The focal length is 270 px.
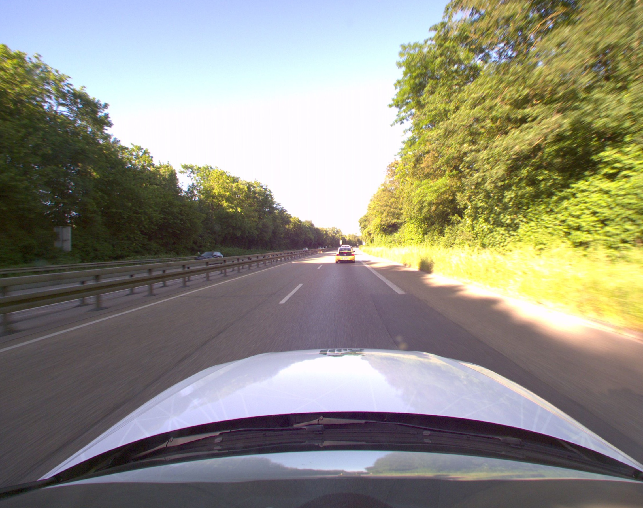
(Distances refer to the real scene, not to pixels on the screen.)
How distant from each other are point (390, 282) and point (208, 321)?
24.3ft

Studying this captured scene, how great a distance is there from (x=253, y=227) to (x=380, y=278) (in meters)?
56.0

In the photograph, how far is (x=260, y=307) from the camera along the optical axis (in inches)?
276

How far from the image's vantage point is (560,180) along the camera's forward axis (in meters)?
10.1

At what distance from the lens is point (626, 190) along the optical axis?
7.29m

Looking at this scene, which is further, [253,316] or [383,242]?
[383,242]

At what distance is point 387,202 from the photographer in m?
38.0

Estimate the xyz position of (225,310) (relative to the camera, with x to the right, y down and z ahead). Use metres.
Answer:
(-2.27, 1.32, 6.75)

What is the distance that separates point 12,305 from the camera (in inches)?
221

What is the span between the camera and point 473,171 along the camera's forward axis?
11025mm

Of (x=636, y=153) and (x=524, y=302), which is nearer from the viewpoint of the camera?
(x=524, y=302)

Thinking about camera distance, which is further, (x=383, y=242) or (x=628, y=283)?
(x=383, y=242)

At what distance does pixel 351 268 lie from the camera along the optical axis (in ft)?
60.0

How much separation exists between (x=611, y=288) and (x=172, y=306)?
970 cm

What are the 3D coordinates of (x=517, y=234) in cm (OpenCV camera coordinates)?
(954, -95, 1271)

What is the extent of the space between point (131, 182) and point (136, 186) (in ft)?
4.09

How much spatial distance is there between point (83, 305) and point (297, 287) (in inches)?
260

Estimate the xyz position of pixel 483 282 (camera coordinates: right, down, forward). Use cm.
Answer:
(581, 101, 954)

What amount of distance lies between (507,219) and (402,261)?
34.8 feet

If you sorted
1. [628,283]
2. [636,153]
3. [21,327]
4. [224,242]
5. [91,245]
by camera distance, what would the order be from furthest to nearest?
[224,242] > [91,245] > [636,153] > [21,327] > [628,283]

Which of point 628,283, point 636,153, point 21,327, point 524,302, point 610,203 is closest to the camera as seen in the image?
point 628,283

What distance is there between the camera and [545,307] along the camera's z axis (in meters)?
6.40

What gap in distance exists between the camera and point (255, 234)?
6210 centimetres
